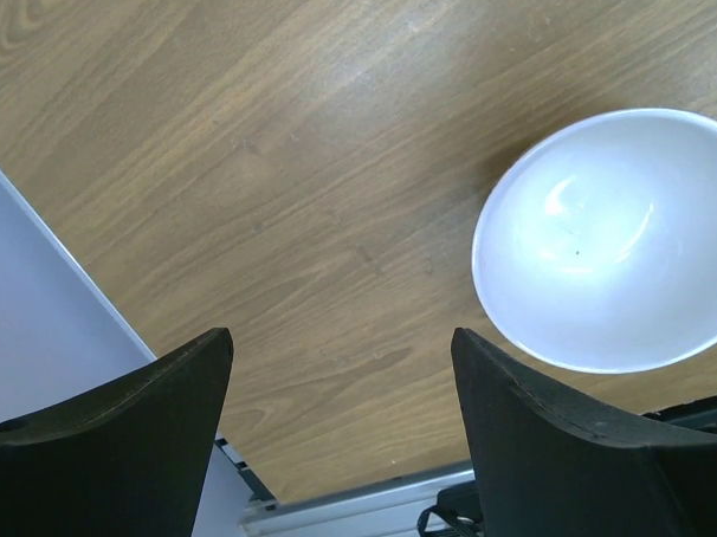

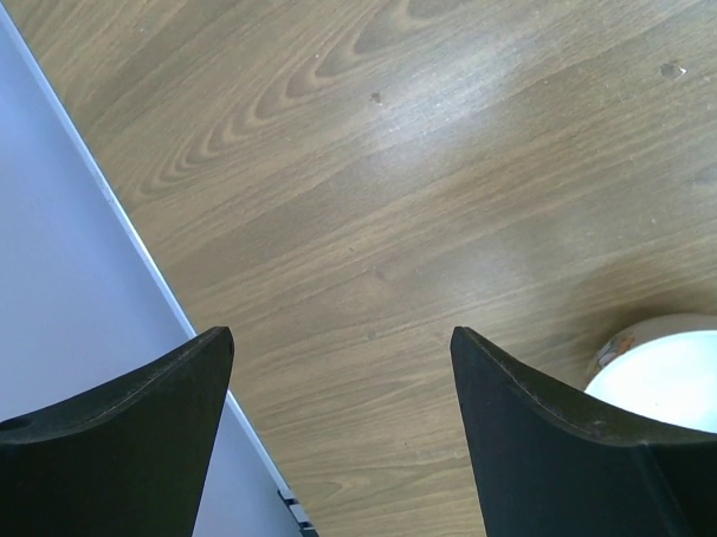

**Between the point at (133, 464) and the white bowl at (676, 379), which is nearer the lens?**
The point at (133, 464).

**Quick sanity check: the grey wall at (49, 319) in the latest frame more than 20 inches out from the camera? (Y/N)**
N.

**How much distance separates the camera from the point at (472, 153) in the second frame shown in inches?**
10.6 inches.

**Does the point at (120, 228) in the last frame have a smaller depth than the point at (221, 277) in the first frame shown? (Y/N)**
N.

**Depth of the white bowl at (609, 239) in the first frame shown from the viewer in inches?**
9.2 inches.

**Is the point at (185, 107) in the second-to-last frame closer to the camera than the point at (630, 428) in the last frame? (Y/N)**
N.

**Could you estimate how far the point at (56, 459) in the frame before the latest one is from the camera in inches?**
2.5 inches.

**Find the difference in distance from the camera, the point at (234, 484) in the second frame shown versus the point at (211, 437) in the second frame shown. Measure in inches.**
11.6 inches.

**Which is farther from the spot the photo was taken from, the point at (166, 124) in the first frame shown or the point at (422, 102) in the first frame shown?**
The point at (166, 124) in the first frame shown.

